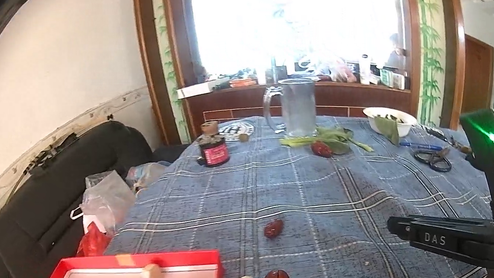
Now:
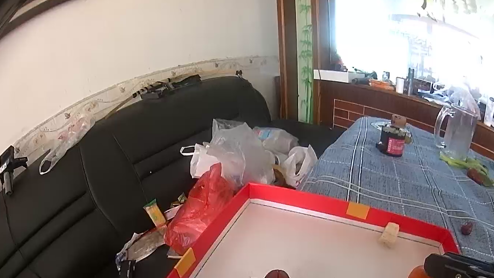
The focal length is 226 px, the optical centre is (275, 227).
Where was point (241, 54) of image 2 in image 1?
[113, 95]
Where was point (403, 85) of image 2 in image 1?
[266, 75]
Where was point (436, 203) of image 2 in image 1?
[243, 208]
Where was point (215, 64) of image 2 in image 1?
[90, 114]
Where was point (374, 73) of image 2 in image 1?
[239, 72]
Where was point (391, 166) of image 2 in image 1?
[206, 181]
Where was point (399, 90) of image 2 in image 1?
[262, 82]
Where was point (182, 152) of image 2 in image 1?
[72, 216]
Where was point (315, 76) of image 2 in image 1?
[180, 95]
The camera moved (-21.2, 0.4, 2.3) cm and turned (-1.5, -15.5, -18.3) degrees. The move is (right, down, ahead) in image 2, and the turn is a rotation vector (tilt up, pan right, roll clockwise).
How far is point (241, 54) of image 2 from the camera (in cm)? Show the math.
Same point in image 1: (113, 95)
Lens distortion: too large to triangulate
Depth ~ 114.6 cm
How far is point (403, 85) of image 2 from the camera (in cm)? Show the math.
Same point in image 1: (266, 75)
Lens distortion: too large to triangulate
Depth ~ 83.3 cm
